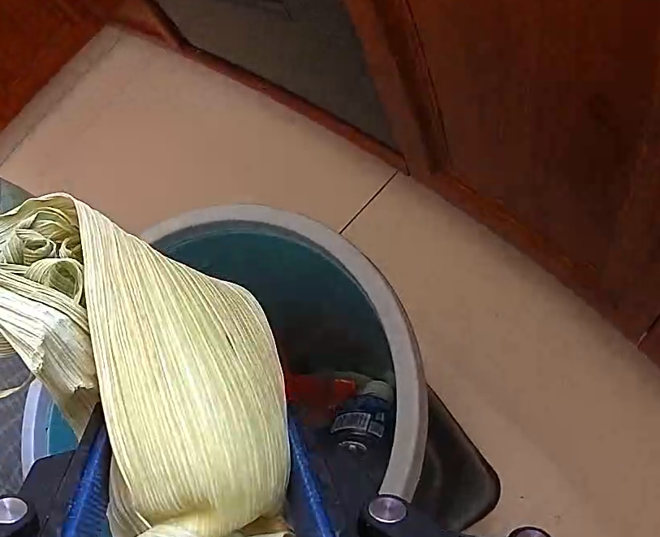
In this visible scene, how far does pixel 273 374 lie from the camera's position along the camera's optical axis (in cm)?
11.3

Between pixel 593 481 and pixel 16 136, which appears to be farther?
pixel 16 136

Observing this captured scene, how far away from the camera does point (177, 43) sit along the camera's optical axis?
0.909 metres

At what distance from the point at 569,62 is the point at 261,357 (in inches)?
11.40

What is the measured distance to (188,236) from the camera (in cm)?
28.0

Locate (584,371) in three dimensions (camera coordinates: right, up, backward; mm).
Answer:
(317, -116, -546)

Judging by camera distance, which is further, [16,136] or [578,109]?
[16,136]

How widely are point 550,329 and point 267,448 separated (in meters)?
0.565

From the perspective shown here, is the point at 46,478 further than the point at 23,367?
No

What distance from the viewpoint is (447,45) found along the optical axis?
37.0 centimetres

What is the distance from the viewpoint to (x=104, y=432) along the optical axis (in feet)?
0.301

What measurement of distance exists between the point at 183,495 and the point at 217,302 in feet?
0.150

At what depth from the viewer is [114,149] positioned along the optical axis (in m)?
1.037

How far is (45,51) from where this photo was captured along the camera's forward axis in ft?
3.690

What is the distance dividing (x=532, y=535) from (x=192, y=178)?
91.1 centimetres

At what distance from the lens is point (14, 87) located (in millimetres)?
1116

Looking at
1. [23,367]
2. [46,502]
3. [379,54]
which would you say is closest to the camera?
[46,502]

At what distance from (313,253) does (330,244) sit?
19mm

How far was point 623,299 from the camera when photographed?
0.447 meters

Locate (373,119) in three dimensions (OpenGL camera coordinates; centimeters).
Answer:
(6.2, 19.0, -63.0)

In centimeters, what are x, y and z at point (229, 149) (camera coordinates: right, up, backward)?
(-18.2, 22.4, -90.7)

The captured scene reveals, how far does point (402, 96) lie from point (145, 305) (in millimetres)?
436

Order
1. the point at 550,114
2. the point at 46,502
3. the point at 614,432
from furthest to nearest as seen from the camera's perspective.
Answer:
the point at 614,432 → the point at 550,114 → the point at 46,502
